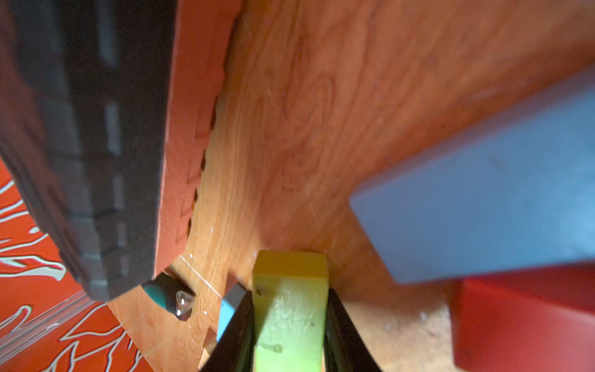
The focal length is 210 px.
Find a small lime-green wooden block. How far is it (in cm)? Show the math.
Position in the image: (290, 275)
Opposite edges: (254, 311), (325, 311)
Span in pixels = 325 - 254 = 71 px
Physical span: about 2.8 cm
Depth = focal length * physical span / span in pixels = 210 * 2.8 / 71 = 8.3 cm
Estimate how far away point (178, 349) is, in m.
0.299
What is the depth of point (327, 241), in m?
0.090
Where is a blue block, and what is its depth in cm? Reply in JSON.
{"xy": [486, 204], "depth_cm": 4.5}
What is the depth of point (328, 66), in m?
0.067
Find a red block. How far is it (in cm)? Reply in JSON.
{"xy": [523, 315], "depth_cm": 4.7}
